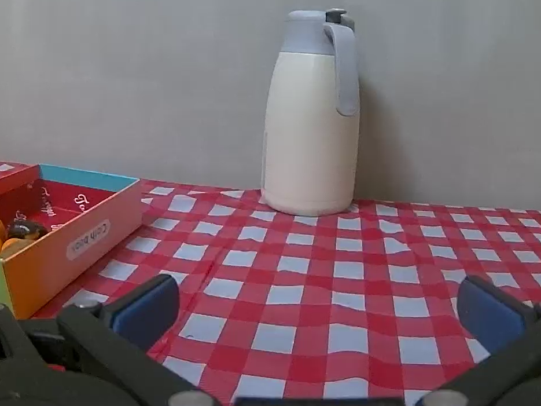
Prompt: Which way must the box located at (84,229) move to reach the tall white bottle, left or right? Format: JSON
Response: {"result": "right"}

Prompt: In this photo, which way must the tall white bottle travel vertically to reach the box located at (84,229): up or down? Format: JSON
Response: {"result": "down"}

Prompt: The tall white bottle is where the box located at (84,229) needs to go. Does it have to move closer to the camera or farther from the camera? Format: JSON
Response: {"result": "farther"}

